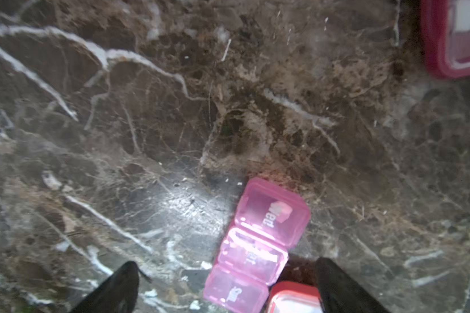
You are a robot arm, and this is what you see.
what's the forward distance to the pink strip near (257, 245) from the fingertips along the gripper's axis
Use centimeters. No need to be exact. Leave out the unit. 2
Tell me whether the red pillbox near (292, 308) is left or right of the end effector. right
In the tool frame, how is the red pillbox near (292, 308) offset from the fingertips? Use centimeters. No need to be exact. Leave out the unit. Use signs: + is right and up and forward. (4, -6, 1)
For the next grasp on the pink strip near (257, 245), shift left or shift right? right
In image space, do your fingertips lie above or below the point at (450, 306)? above
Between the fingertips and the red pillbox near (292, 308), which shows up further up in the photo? the fingertips
